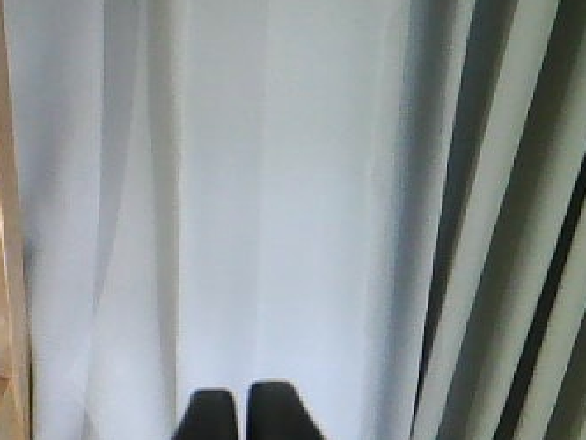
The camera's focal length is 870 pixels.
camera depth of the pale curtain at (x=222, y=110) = 35 inches.
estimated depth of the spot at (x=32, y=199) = 37 inches.
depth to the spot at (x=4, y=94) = 32 inches.
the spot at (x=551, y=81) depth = 42 inches.
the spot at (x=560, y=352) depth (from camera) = 47 inches.
